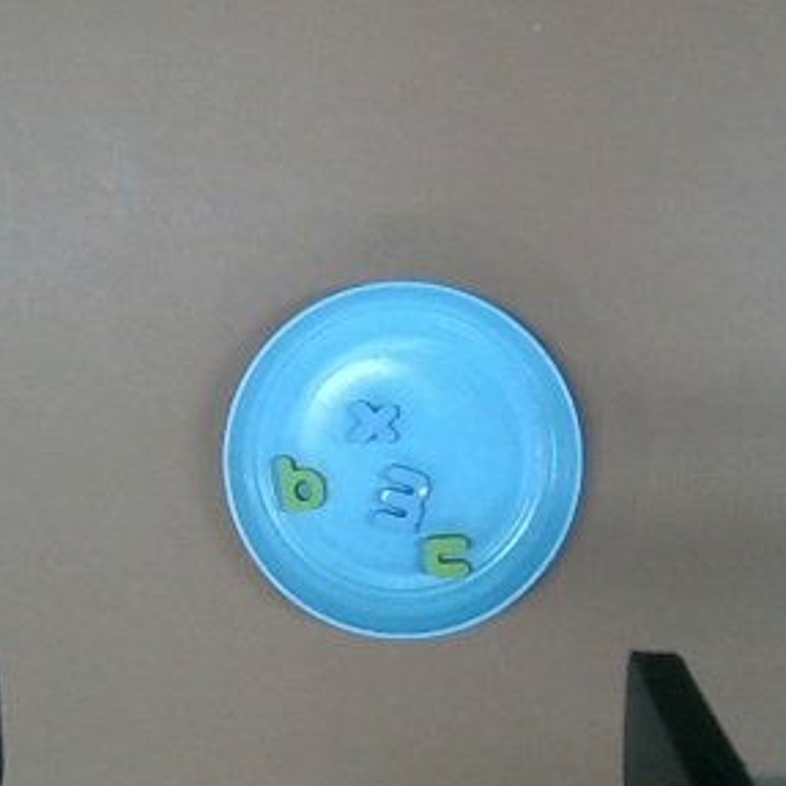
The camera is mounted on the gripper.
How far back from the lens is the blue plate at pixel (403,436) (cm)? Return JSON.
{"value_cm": 61.1}
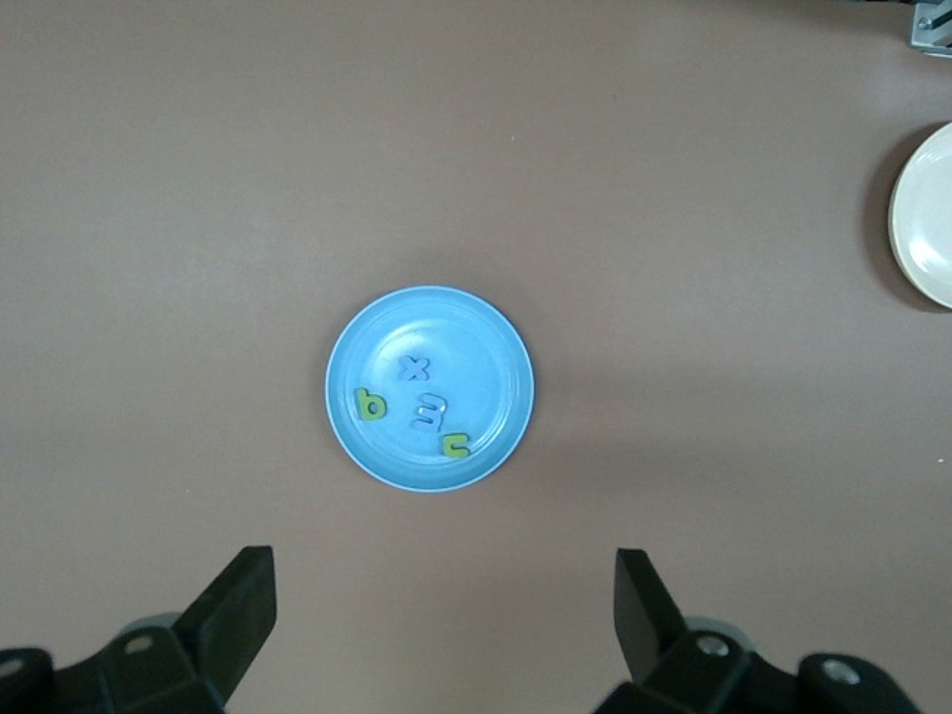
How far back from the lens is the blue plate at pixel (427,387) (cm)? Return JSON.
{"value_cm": 57.5}
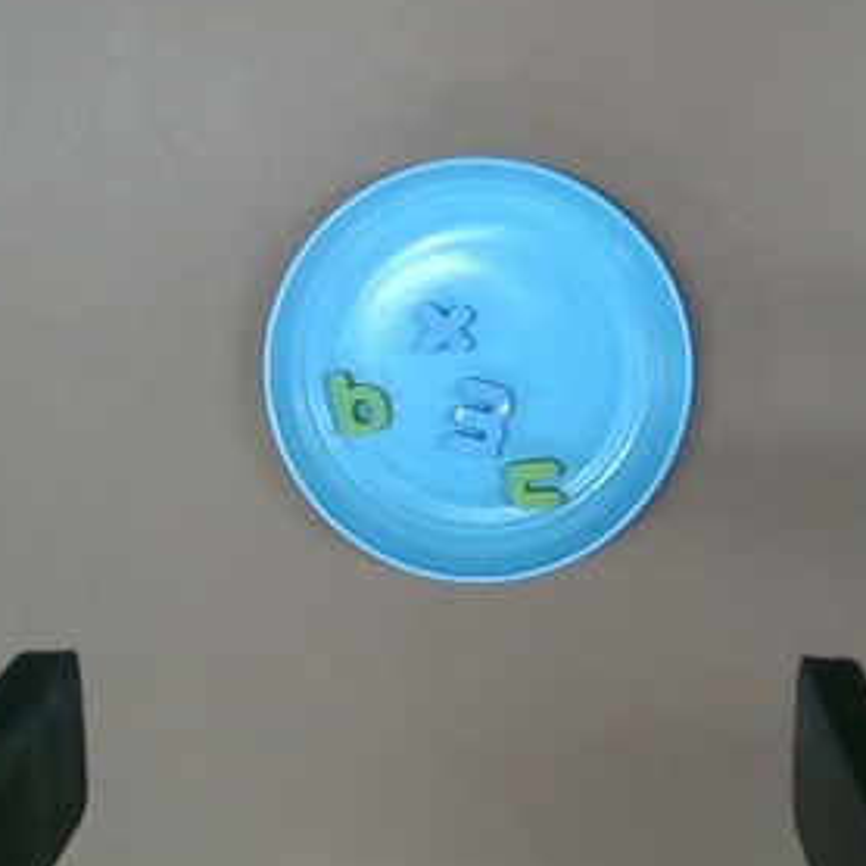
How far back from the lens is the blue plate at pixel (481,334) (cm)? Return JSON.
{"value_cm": 58.3}
